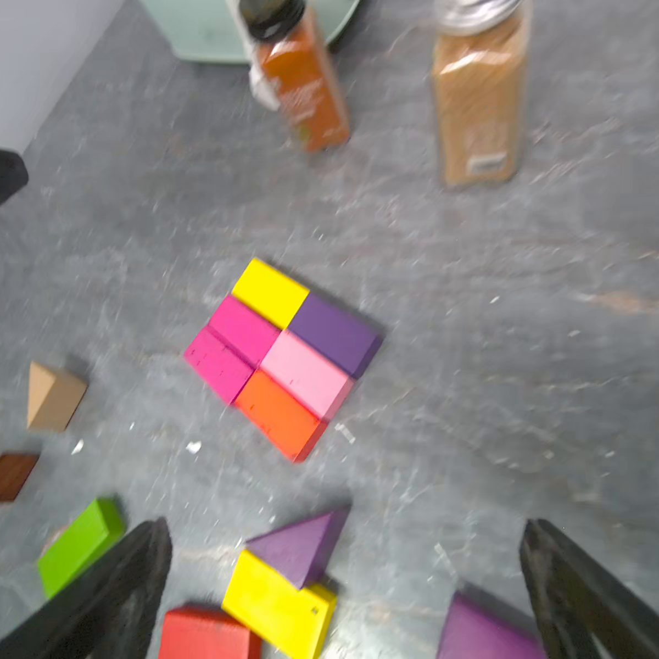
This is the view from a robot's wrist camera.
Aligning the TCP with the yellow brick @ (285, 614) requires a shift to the left.
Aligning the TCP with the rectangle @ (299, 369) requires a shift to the left.
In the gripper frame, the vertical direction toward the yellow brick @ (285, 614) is down.
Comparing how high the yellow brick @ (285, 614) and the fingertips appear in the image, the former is lower.
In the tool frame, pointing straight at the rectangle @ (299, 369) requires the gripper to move down.
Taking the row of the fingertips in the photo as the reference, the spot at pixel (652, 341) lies above it.
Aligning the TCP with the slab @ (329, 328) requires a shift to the left.
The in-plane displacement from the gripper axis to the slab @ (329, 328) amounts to 1.3 centimeters to the left and 2.3 centimeters down.
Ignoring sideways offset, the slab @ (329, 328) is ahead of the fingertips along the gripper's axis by 15.9 centimeters.
